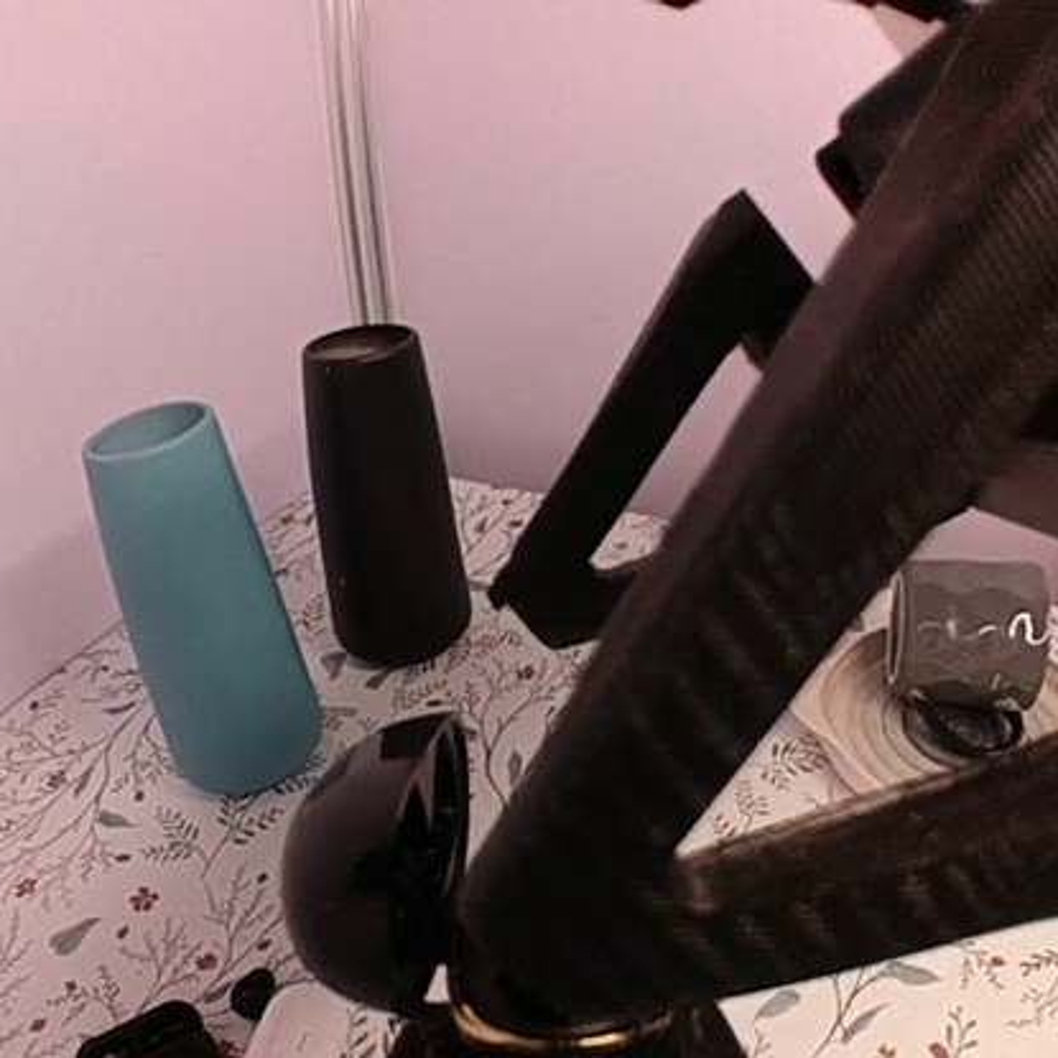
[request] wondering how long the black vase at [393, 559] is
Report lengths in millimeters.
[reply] 220
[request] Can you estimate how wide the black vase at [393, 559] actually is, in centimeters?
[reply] 8.3
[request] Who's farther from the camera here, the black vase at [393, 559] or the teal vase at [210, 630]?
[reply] black vase
